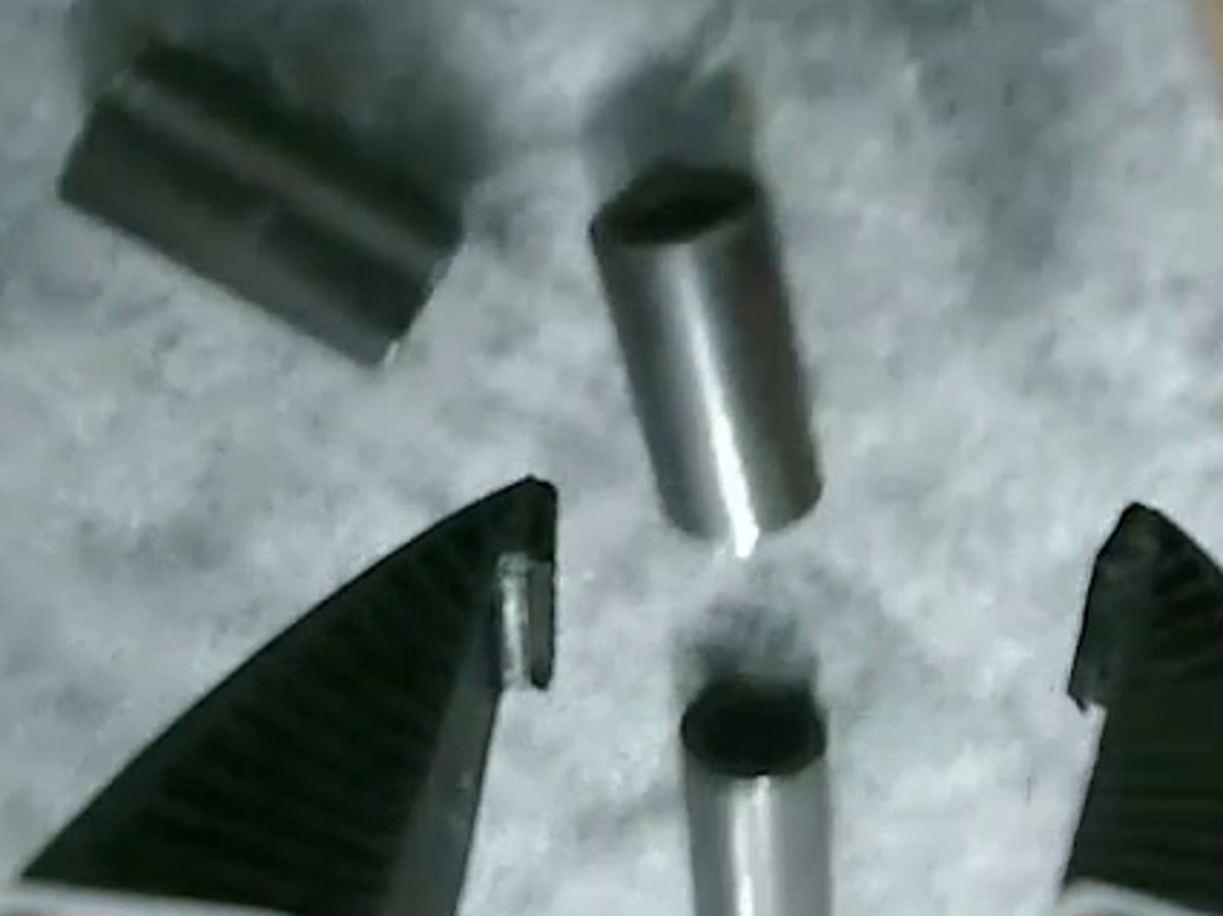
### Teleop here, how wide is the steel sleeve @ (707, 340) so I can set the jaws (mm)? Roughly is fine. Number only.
17

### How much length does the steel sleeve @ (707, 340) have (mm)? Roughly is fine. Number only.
38

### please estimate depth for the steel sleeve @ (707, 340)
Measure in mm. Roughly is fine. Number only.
122

